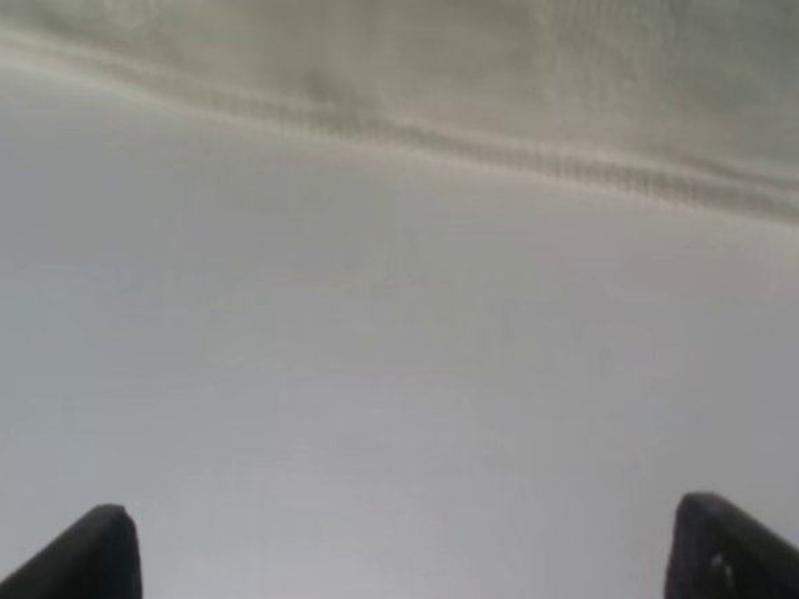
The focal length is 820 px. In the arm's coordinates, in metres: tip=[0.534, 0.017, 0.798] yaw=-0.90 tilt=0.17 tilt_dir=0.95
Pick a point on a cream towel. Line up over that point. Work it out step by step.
Cream towel: at (667, 98)
Going straight down, the gripper lands at: (397, 400)
Offset right in the image ≈ 0.051 m
Offset up in the image ≈ 0.063 m
Image right, in the arm's axes = (cos(yaw), sin(yaw)) = (cos(-0.90), sin(-0.90)) = (0.622, -0.783)
Image up, in the arm's axes = (-sin(yaw), cos(yaw)) = (0.783, 0.622)
Move = offset right * image right + offset up * image up = 0.051 * (0.622, -0.783) + 0.063 * (0.783, 0.622) = (0.081, -0.001) m
New position = tip + move = (0.534, 0.017) + (0.081, -0.001) = (0.615, 0.016) m
Length of the move = sqrt(0.081^2 + (-0.001)^2) = 0.081 m
Lined up before moving (within 0.02 m)? 0.081 >= 0.02, so no
